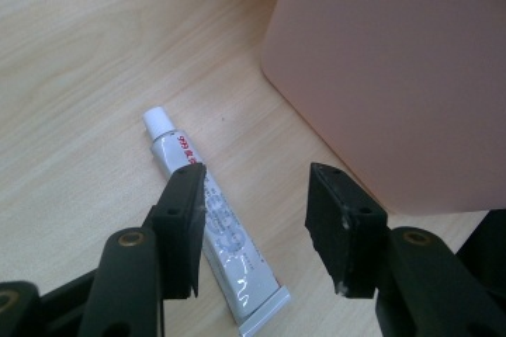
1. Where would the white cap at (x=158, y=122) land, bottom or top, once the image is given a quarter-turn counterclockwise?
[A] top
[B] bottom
B
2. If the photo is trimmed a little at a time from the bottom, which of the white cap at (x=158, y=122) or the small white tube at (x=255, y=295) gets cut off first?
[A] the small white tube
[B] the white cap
A
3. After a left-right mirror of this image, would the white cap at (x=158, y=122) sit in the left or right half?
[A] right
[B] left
A
